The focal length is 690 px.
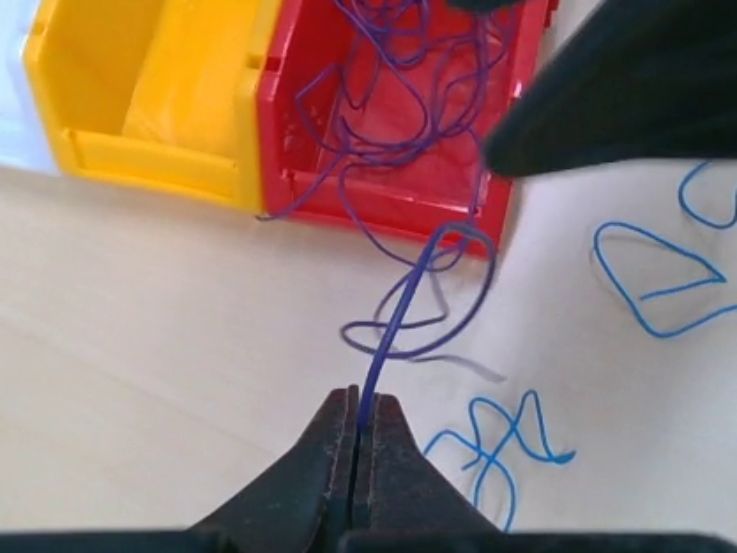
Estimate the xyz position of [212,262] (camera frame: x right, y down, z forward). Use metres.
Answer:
(-0.087, -0.007, 0.393)

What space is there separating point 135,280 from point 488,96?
223 millimetres

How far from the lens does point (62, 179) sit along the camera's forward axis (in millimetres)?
422

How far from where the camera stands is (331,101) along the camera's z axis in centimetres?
38.2

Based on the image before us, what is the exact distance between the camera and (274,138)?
331 mm

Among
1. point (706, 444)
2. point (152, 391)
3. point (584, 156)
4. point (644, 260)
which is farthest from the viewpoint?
point (152, 391)

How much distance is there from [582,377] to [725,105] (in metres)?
0.237

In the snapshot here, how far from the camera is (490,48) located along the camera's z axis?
15.35 inches

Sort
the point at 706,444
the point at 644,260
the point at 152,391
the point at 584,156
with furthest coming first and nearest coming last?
the point at 152,391 > the point at 644,260 > the point at 706,444 > the point at 584,156

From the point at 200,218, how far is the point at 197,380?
0.093 metres

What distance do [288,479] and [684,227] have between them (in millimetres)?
315

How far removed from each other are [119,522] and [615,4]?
356 mm

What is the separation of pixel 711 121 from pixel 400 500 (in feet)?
0.307

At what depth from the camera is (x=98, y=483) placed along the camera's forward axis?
37.6cm

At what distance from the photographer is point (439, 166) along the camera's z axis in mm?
380

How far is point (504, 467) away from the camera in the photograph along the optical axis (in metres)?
0.339

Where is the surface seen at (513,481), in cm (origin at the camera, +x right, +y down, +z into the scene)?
(7.3, 10.3, 33.7)

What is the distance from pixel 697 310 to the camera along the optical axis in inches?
13.41

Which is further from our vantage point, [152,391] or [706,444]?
[152,391]

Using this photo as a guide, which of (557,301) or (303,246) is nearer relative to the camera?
(557,301)

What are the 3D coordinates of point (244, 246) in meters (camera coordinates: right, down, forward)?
(-0.069, -0.016, 0.392)

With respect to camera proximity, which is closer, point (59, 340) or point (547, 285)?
point (547, 285)

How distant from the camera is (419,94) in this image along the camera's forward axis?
1.281 feet
